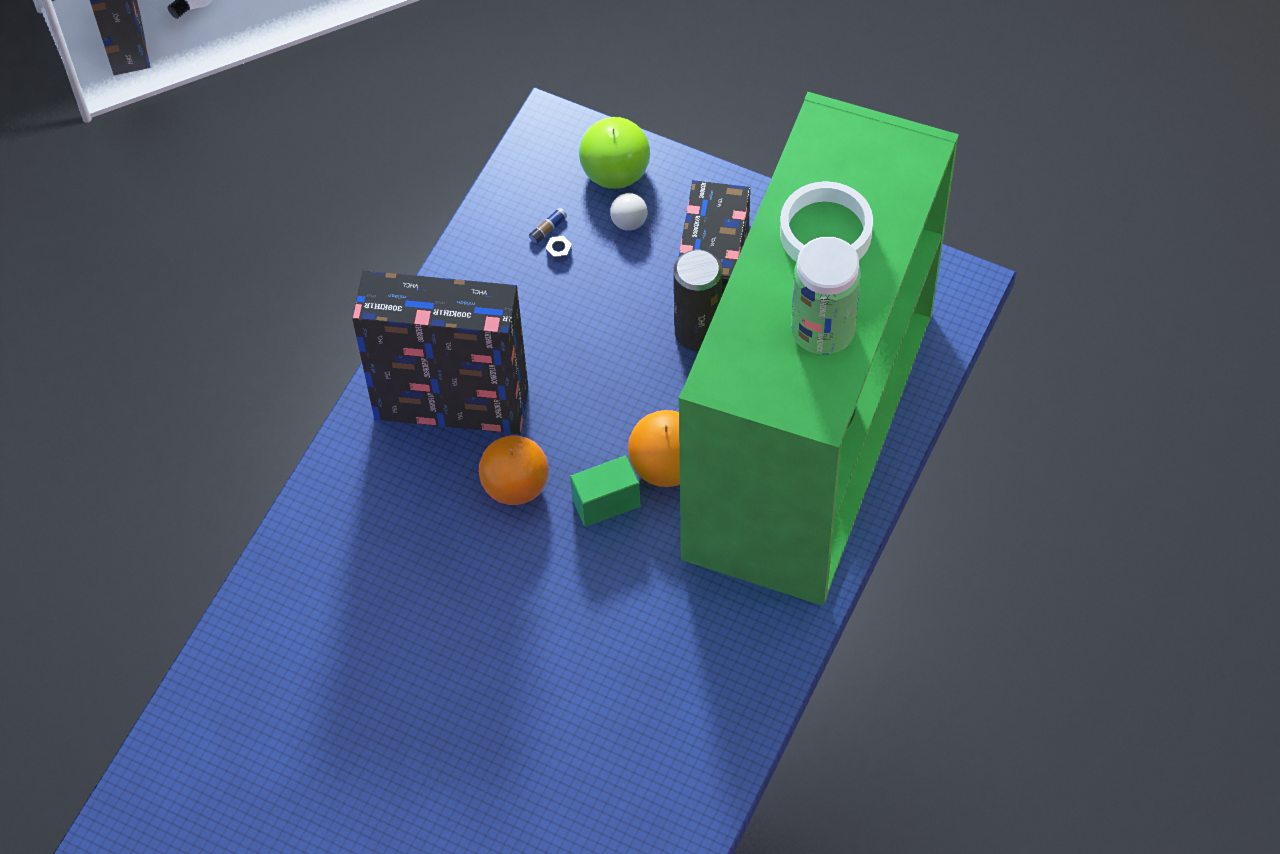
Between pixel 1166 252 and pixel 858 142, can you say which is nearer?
pixel 858 142

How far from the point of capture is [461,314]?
2.690 meters

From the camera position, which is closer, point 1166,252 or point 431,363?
point 431,363

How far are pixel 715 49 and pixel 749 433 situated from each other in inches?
66.31

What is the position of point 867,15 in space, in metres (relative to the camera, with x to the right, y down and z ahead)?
(0.360, -0.650, 4.093)

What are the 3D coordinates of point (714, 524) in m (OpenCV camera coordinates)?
(0.077, 0.101, 2.681)

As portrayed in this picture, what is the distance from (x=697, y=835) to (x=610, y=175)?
0.790 m

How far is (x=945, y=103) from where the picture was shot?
4004mm

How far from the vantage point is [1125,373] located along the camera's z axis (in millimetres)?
3757

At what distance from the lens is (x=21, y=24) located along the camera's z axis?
4118 mm

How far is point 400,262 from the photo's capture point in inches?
152.68

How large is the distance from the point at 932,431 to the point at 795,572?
10.30 inches

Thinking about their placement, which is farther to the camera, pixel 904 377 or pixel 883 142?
pixel 904 377

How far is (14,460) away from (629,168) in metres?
1.212

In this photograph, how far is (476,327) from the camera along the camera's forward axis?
2682 mm

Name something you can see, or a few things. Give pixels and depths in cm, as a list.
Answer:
- block (605,491): 276.1 cm
- battery (547,225): 298.3 cm

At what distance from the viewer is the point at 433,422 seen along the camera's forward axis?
286.2cm

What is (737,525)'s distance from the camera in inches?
104.88
